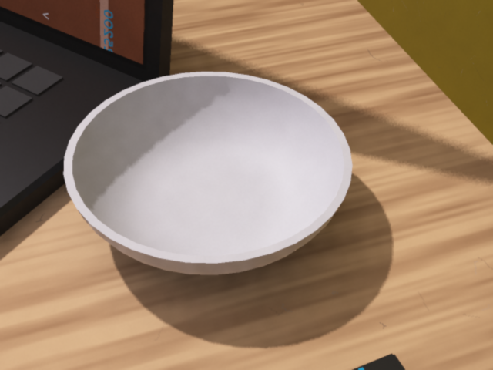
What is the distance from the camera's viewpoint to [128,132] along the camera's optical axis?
283 millimetres

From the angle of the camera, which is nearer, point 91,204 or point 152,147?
point 91,204

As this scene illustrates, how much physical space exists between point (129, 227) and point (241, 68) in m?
0.12

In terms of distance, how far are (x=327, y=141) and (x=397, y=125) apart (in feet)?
0.20

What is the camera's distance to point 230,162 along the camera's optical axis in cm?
28.9

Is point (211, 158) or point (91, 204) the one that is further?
point (211, 158)

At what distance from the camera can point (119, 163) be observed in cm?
27.7

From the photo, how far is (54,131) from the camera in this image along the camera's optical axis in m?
0.29

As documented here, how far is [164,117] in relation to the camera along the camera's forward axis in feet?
0.96

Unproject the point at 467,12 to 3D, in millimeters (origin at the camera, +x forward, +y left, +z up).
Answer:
(304, -97, 75)

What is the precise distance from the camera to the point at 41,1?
325 millimetres

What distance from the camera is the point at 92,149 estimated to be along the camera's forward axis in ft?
0.88

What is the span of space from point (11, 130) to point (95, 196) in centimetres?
5.8

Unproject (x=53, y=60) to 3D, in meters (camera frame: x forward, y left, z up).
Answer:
(0.325, 0.090, 0.058)

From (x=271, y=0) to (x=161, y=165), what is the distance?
15.5 cm

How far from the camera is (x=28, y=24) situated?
1.110 ft

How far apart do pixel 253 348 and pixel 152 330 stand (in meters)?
0.03

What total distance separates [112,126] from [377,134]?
0.12m

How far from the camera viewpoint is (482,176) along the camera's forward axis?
293 millimetres

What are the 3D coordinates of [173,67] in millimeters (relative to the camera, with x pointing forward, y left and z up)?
(345, 36, 58)
